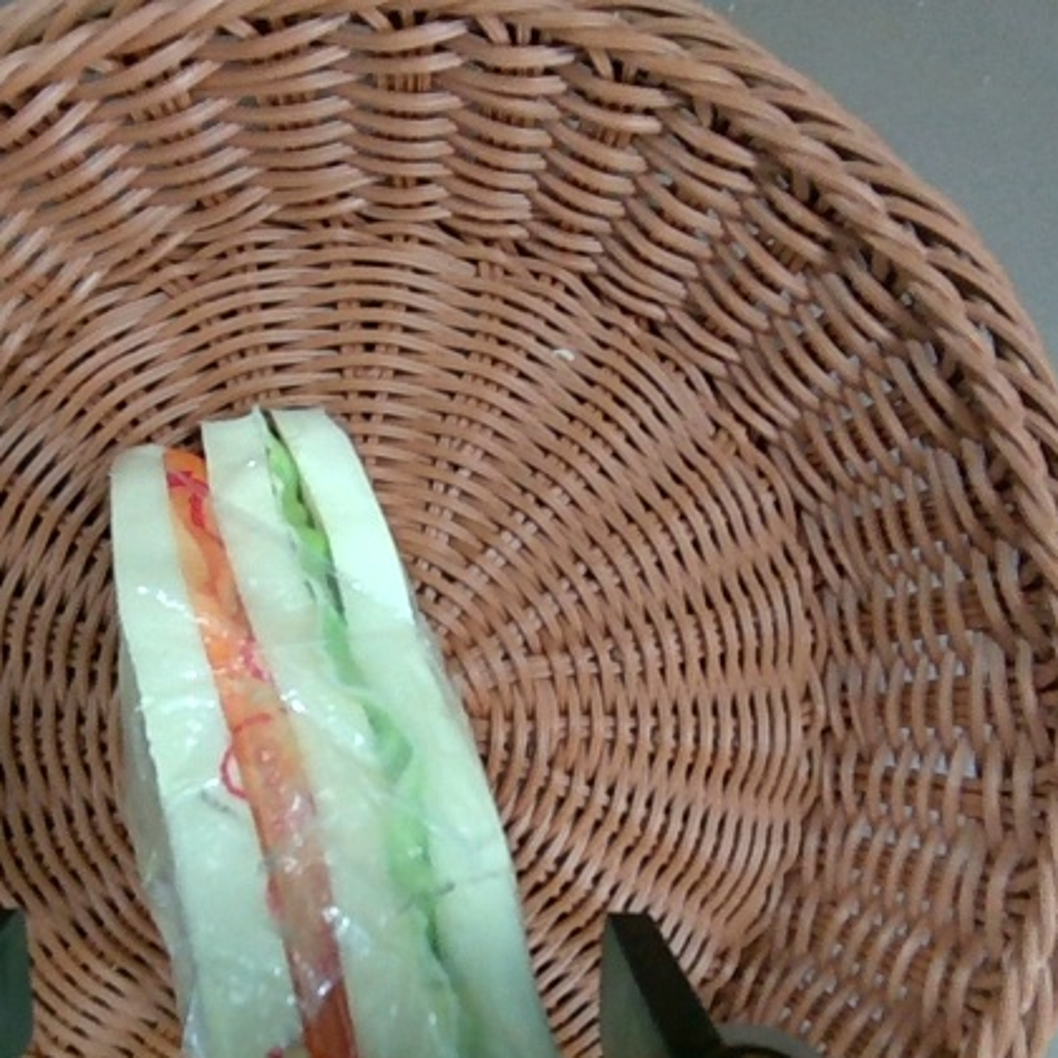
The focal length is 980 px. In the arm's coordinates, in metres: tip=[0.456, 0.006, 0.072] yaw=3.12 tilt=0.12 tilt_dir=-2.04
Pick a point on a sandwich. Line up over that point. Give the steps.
Sandwich: at (311, 857)
Going straight down, the gripper lands at: (322, 930)
Error right in the image ≈ 0.000 m
Error up in the image ≈ 0.020 m
Image right, in the arm's axes = (cos(yaw), sin(yaw)) = (cos(3.12), sin(3.12)) = (-1.000, 0.022)
Image up, in the arm's axes = (-sin(yaw), cos(yaw)) = (-0.022, -1.000)
Move = error right · image right + error up · image up = 0.000 · (-1.000, 0.022) + 0.020 · (-0.022, -1.000) = (0.000, -0.020) m
New position = tip + move = (0.456, 0.006) + (0.000, -0.020) = (0.456, -0.014) m
Length of the move = √(0.000² + (-0.020)²) = 0.02000 m
Already lined up (within 0.02 m)? 0.02000 ≥ 0.02, so no
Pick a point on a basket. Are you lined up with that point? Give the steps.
Basket: at (792, 457)
Going straight down, the gripper lands at: (322, 930)
Error right in the image ≈ 0.105 m
Error up in the image ≈ 0.083 m
Image right, in the arm's axes = (cos(yaw), sin(yaw)) = (cos(3.12), sin(3.12)) = (-1.000, 0.022)
Image up, in the arm's axes = (-sin(yaw), cos(yaw)) = (-0.022, -1.000)
Move = error right · image right + error up · image up = 0.105 · (-1.000, 0.022) + 0.083 · (-0.022, -1.000) = (-0.107, -0.081) m
New position = tip + move = (0.456, 0.006) + (-0.107, -0.081) = (0.349, -0.075) m
Length of the move = √((-0.107)² + (-0.081)²) = 0.134 m
Lined up (within 0.02 m)? 0.134 ≥ 0.02, so no
